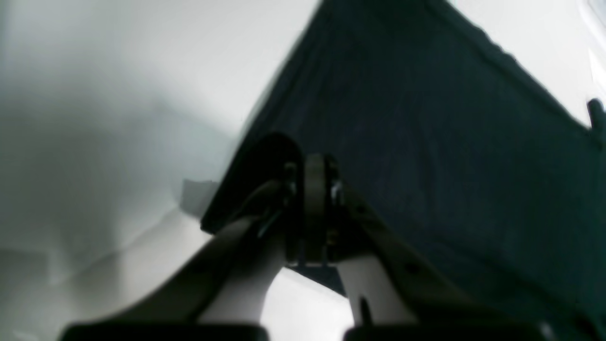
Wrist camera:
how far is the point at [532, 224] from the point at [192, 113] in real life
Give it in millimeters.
Straight line: 345 mm.
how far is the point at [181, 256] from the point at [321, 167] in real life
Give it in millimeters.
Straight line: 109 mm.
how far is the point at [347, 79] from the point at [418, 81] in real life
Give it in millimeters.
Straight line: 84 mm.
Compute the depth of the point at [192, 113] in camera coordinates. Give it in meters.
Its depth is about 0.181 m.
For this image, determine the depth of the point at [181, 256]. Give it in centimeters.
Somewhere near 15.5 cm.
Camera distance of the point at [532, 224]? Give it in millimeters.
About 270 mm.
